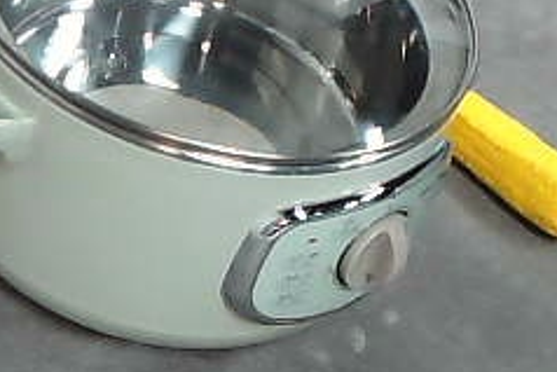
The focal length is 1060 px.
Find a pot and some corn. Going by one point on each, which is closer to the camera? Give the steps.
Pot: pixel (172, 204), depth: about 40.1 cm
Corn: pixel (527, 164), depth: about 59.6 cm
Compare the depths: 40.1 < 59.6
Answer: pot
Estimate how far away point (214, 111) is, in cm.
58.9
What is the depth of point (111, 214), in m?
0.410
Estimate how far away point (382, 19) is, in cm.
54.4
